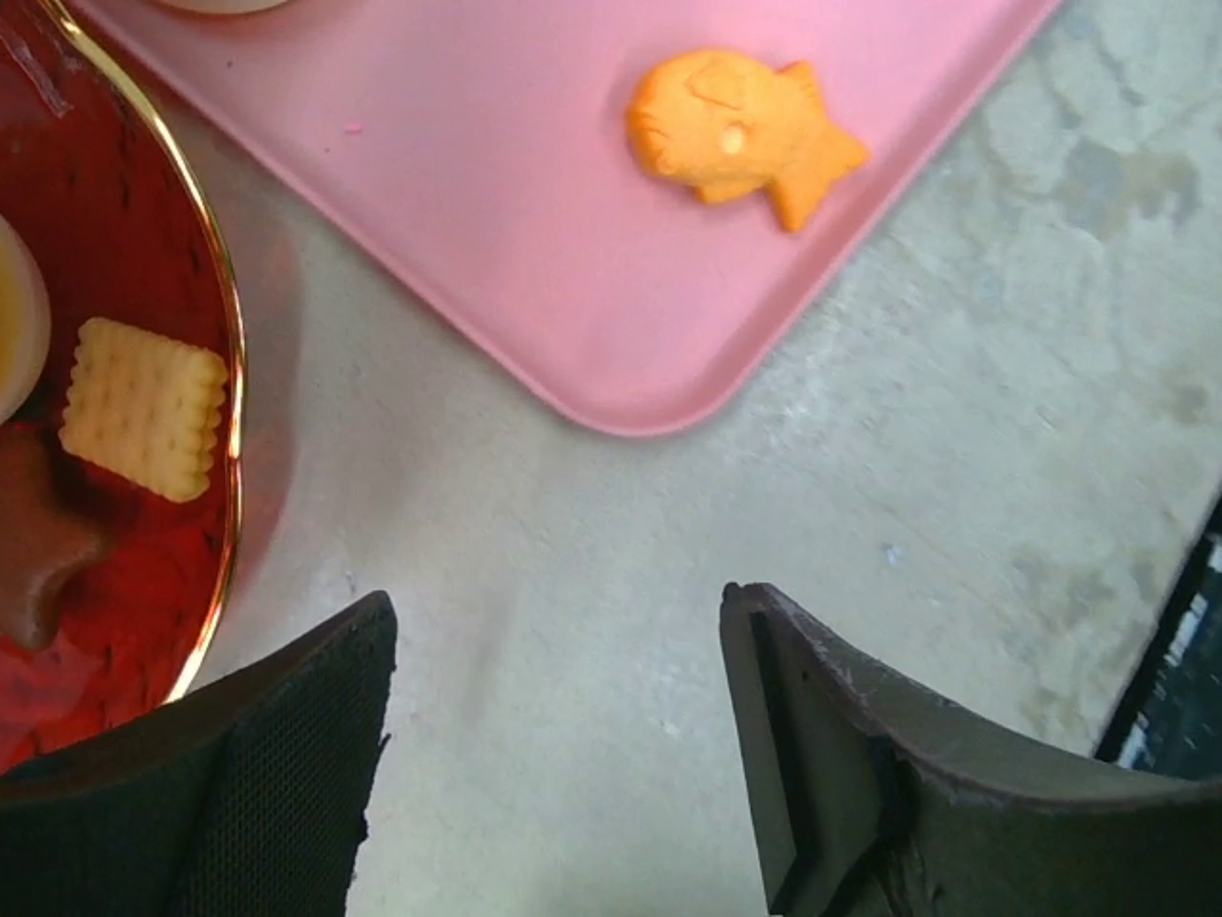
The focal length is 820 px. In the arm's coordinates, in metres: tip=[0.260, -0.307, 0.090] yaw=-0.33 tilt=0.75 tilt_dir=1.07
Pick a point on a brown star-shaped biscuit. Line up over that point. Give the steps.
Brown star-shaped biscuit: pixel (4, 543)
Going straight down, the gripper lands at: (542, 531)
Error right in the picture ≈ -0.124 m
Error up in the picture ≈ 0.003 m
Picture right, in the arm's axes = (cos(yaw), sin(yaw)) = (cos(-0.33), sin(-0.33)) = (0.946, -0.324)
Picture up, in the arm's axes = (-sin(yaw), cos(yaw)) = (0.324, 0.946)
Move = error right × picture right + error up × picture up = -0.124 × (0.946, -0.324) + 0.003 × (0.324, 0.946) = (-0.116, 0.043) m
Goal = tip + move = (0.260, -0.307) + (-0.116, 0.043) = (0.144, -0.264) m
Distance to move = √((-0.116)² + 0.043²) = 0.124 m
Lined up already (within 0.02 m)? 0.124 ≥ 0.02, so no
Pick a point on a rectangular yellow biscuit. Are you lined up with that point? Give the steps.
Rectangular yellow biscuit: pixel (146, 381)
Going straight down, the gripper lands at: (542, 531)
Error right in the picture ≈ -0.087 m
Error up in the picture ≈ 0.040 m
Picture right, in the arm's axes = (cos(yaw), sin(yaw)) = (cos(-0.33), sin(-0.33)) = (0.946, -0.324)
Picture up, in the arm's axes = (-sin(yaw), cos(yaw)) = (0.324, 0.946)
Move = error right × picture right + error up × picture up = -0.087 × (0.946, -0.324) + 0.040 × (0.324, 0.946) = (-0.069, 0.066) m
Goal = tip + move = (0.260, -0.307) + (-0.069, 0.066) = (0.191, -0.241) m
Distance to move = √((-0.069)² + 0.066²) = 0.095 m
Lined up (within 0.02 m)? 0.095 ≥ 0.02, so no
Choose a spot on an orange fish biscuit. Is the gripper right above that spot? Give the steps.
Orange fish biscuit: pixel (736, 134)
Going straight down, the gripper lands at: (542, 531)
Error right in the picture ≈ 0.046 m
Error up in the picture ≈ 0.100 m
Picture right, in the arm's axes = (cos(yaw), sin(yaw)) = (cos(-0.33), sin(-0.33)) = (0.946, -0.324)
Picture up, in the arm's axes = (-sin(yaw), cos(yaw)) = (0.324, 0.946)
Move = error right × picture right + error up × picture up = 0.046 × (0.946, -0.324) + 0.100 × (0.324, 0.946) = (0.076, 0.080) m
Goal = tip + move = (0.260, -0.307) + (0.076, 0.080) = (0.336, -0.227) m
Distance to move = √(0.076² + 0.080²) = 0.110 m
Lined up (within 0.02 m)? 0.110 ≥ 0.02, so no
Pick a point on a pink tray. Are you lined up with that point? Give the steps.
Pink tray: pixel (426, 109)
Going straight down, the gripper lands at: (542, 531)
Error right in the picture ≈ -0.028 m
Error up in the picture ≈ 0.107 m
Picture right, in the arm's axes = (cos(yaw), sin(yaw)) = (cos(-0.33), sin(-0.33)) = (0.946, -0.324)
Picture up, in the arm's axes = (-sin(yaw), cos(yaw)) = (0.324, 0.946)
Move = error right × picture right + error up × picture up = -0.028 × (0.946, -0.324) + 0.107 × (0.324, 0.946) = (0.008, 0.110) m
Goal = tip + move = (0.260, -0.307) + (0.008, 0.110) = (0.268, -0.197) m
Distance to move = √(0.008² + 0.110²) = 0.110 m
Lined up (within 0.02 m)? 0.110 ≥ 0.02, so no
